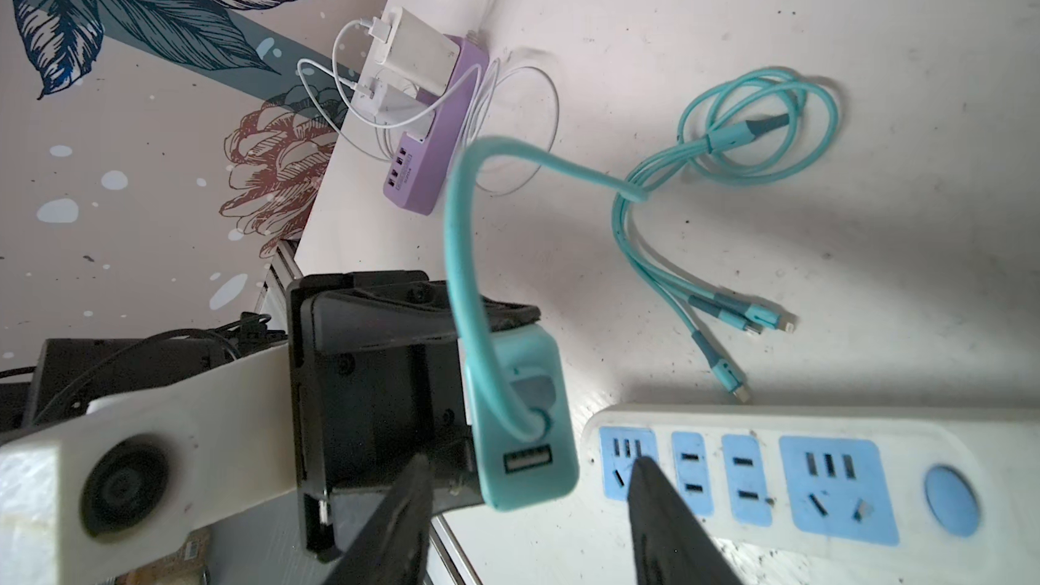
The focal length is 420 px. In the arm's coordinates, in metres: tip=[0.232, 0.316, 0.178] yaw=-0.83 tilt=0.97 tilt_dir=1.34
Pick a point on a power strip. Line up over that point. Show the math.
Power strip: at (954, 498)
Going straight down, the gripper lands at: (564, 464)
Offset right in the picture ≈ 0.081 m
Offset up in the picture ≈ -0.020 m
Picture right, in the arm's axes = (cos(yaw), sin(yaw)) = (cos(-0.83), sin(-0.83)) = (0.675, -0.738)
Picture up, in the arm's axes = (-sin(yaw), cos(yaw)) = (0.738, 0.675)
Move = offset right * picture right + offset up * picture up = 0.081 * (0.675, -0.738) + (-0.020) * (0.738, 0.675) = (0.040, -0.073) m
Goal = tip + move = (0.232, 0.316) + (0.040, -0.073) = (0.272, 0.243) m
Distance to move = sqrt(0.040^2 + (-0.073)^2) = 0.083 m
Lined up before moving (within 0.02 m)? 0.083 >= 0.02, so no
